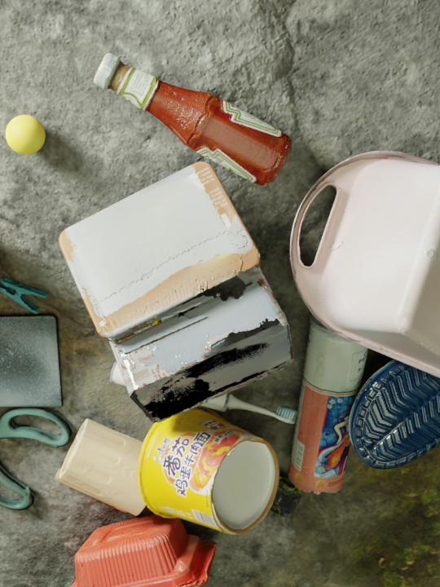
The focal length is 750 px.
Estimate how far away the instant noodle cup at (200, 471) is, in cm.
84.7
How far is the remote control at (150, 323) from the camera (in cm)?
85.4
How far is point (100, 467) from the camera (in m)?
0.873
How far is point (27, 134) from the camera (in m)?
0.749
